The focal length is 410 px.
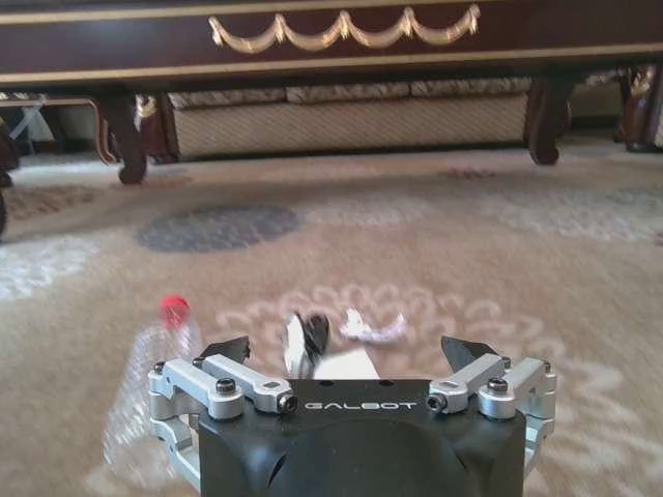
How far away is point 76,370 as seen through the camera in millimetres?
411

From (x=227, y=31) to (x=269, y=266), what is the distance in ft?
1.331

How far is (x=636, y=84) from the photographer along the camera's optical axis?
1.569 metres

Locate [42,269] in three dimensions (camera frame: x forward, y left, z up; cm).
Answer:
(68.9, 48.5, -3.2)

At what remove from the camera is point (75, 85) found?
730 millimetres

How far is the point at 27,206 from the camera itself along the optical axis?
1186 mm

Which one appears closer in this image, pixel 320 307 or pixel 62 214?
pixel 320 307

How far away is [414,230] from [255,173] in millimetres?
944

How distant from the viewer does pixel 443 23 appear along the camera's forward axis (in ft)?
2.238

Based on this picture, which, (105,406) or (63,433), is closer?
(63,433)

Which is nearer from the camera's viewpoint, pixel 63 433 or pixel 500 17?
pixel 63 433

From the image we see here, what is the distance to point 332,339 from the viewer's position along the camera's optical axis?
44.9cm

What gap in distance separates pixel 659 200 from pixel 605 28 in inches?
18.20

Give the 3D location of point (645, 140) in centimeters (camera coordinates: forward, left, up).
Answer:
(158.6, -126.2, 43.8)

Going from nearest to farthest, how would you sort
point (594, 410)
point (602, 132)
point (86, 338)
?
point (594, 410) → point (86, 338) → point (602, 132)

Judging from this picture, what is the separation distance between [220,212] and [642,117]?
165.3cm

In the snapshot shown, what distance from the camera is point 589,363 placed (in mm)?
383

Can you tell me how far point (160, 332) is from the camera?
1.221 ft

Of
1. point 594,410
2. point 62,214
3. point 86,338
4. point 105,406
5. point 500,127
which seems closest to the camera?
point 594,410

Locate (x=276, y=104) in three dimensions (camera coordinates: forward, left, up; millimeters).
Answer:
(1811, 224, 659)

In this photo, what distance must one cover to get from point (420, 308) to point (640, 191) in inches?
35.10

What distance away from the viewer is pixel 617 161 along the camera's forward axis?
1.486 meters

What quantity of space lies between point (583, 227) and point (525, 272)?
27.9cm
